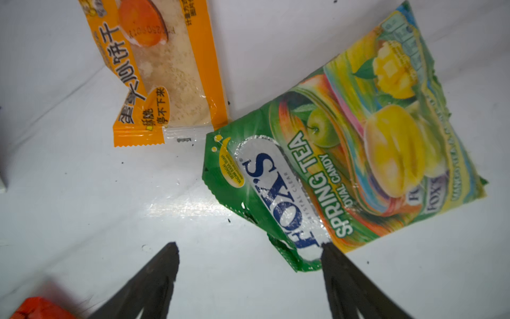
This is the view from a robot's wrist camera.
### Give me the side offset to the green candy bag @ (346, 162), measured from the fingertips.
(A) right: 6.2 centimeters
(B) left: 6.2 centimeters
(A)

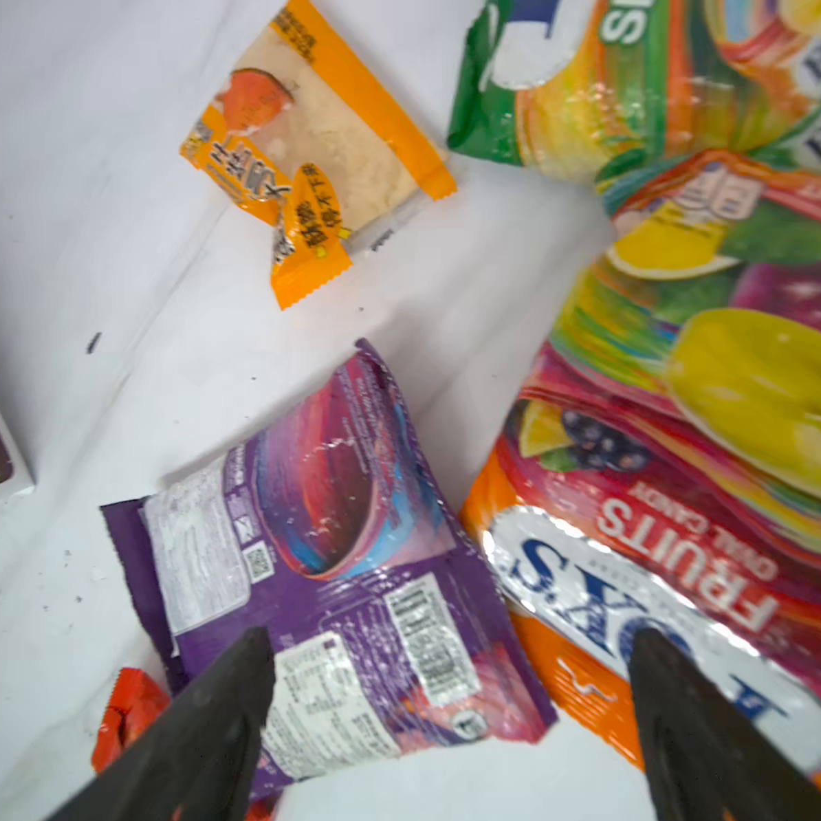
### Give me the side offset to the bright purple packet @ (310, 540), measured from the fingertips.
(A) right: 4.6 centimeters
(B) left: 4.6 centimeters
(B)

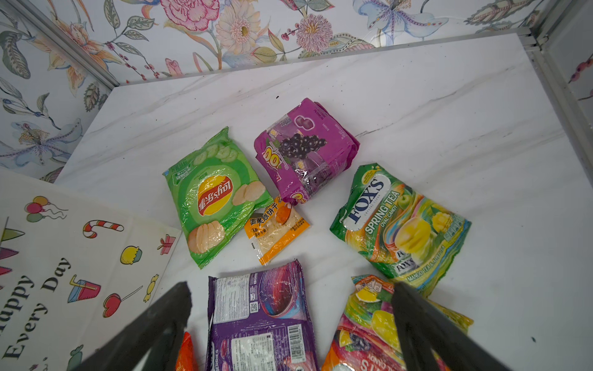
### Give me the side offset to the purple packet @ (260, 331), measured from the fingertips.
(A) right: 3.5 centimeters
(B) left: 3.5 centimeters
(B)

